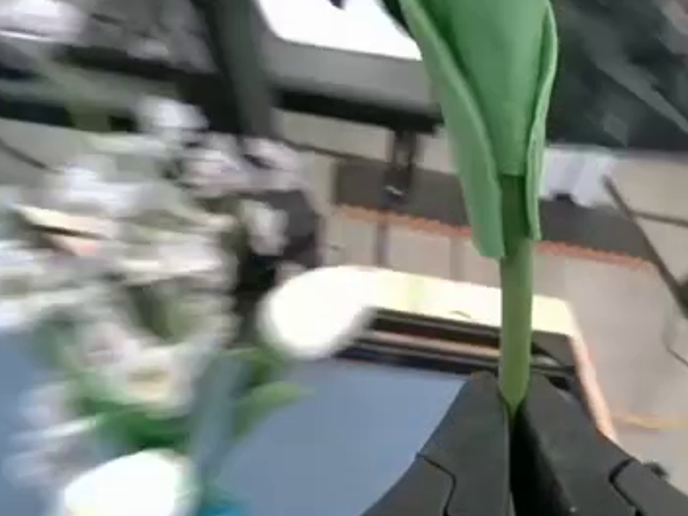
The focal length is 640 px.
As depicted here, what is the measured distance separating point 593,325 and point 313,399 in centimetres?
198.1

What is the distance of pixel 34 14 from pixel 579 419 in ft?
3.68

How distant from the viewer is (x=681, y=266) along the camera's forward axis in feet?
9.22

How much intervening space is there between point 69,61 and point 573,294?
2.06 meters

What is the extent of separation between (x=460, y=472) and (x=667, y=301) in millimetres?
2859

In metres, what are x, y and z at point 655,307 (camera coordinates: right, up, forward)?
(1.325, -0.208, 2.501)

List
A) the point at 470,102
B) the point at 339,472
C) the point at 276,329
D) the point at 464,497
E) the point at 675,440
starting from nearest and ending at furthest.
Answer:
1. the point at 464,497
2. the point at 470,102
3. the point at 276,329
4. the point at 339,472
5. the point at 675,440

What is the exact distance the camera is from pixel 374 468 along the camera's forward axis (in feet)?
1.87

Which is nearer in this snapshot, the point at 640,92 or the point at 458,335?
the point at 640,92

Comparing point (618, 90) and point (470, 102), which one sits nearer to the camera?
point (470, 102)

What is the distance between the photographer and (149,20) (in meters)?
1.09

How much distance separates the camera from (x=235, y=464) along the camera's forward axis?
1.826 feet

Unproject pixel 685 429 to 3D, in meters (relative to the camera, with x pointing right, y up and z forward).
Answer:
(1.141, -0.573, 1.928)

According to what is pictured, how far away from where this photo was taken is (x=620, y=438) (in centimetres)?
184.9

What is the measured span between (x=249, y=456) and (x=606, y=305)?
2.23 meters

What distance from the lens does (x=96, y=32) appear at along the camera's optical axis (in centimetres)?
101.4

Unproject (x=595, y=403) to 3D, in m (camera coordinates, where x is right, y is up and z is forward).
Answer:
(0.282, -0.164, 0.666)

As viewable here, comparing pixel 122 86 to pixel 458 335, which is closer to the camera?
pixel 458 335

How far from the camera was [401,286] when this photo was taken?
31.92 inches

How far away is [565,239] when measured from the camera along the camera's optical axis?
110.93 inches

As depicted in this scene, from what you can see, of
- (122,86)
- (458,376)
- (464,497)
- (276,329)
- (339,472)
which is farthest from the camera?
(122,86)

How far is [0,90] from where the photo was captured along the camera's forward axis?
894mm

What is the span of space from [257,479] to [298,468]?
37 millimetres
